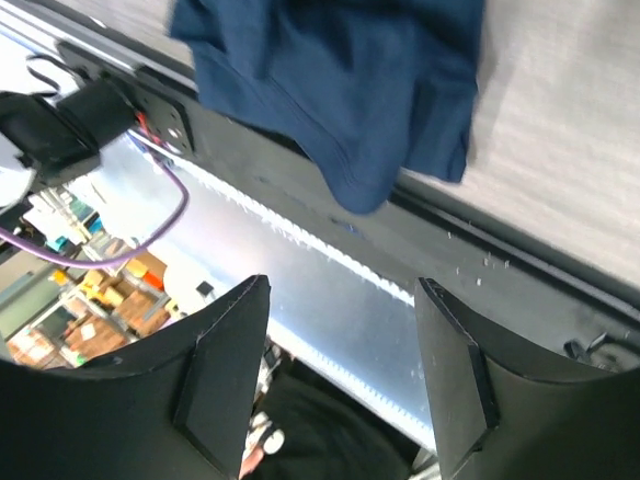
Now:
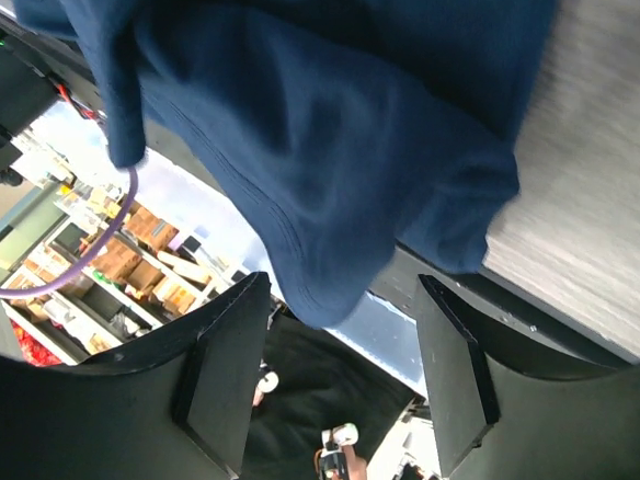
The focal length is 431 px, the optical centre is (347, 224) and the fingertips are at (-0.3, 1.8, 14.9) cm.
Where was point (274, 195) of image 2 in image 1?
[331, 128]
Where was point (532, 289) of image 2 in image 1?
[499, 213]
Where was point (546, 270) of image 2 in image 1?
[506, 187]
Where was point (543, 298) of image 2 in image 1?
[505, 218]
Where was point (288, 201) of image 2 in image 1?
[341, 127]
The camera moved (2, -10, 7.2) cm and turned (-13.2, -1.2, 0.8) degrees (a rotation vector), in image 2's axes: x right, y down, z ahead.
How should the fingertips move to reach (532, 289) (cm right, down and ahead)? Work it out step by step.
Match in image 1: (499, 213)
Lens distortion: small
Without the rotation = (499, 213) rotated by (13.2, 1.2, -0.8) degrees = (514, 108)
Disparity in y = 108 - 289 = -181 px
Pixels from centre = 108 - 224 = -116 px
Depth = (focal length * move down - pixels from centre * move ahead) / disparity = (431 * (-10) - (-116) * 7.2) / (-181) = (-4310 - (-835.2)) / (-181) = -3474.8 / (-181) = 19.2 cm
Right of the camera = (x - centre x) * depth / focal length = (532 - 347) * 19.2 / 431 = 8.2 cm
Down from the camera = (y - centre y) * depth / focal length = (289 - 224) * 19.2 / 431 = 2.9 cm
Offset = (right, down, depth) - fingertips = (8.2, 2.9, 19.2) - (-0.3, 1.8, 14.9) = (8.5, 1.1, 4.3) cm
Between the fingers? no
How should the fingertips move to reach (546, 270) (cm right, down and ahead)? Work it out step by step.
Match in image 1: (506, 187)
Lens distortion: small
Without the rotation = (506, 187) rotated by (13.2, 1.2, -0.8) degrees = (523, 80)
Disparity in y = 80 - 270 = -190 px
Pixels from centre = 80 - 224 = -144 px
Depth = (focal length * move down - pixels from centre * move ahead) / disparity = (431 * (-10) - (-144) * 7.2) / (-190) = (-4310 - (-1036.8)) / (-190) = -3273.2 / (-190) = 17.2 cm
Right of the camera = (x - centre x) * depth / focal length = (546 - 347) * 17.2 / 431 = 7.9 cm
Down from the camera = (y - centre y) * depth / focal length = (270 - 224) * 17.2 / 431 = 1.8 cm
Offset = (right, down, depth) - fingertips = (7.9, 1.8, 17.2) - (-0.3, 1.8, 14.9) = (8.2, 0.0, 2.3) cm
Between the fingers? no
